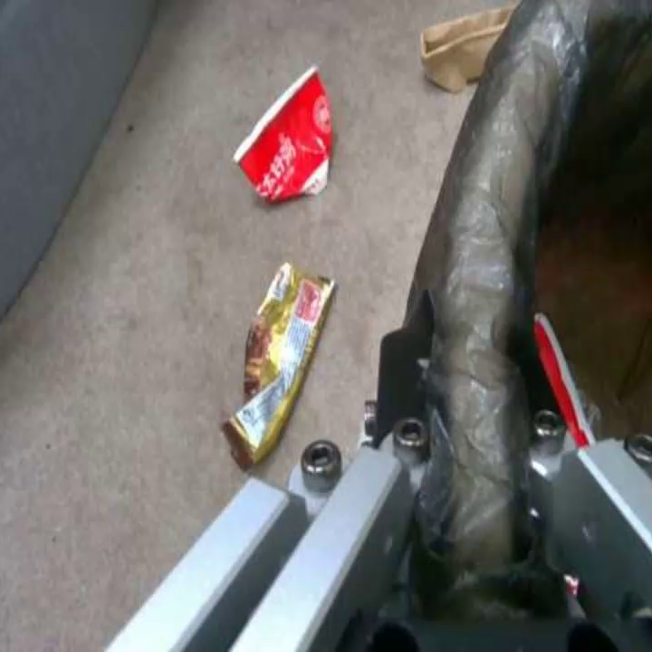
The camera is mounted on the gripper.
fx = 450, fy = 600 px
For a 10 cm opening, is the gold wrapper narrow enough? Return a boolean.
true
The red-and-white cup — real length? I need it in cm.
15.1
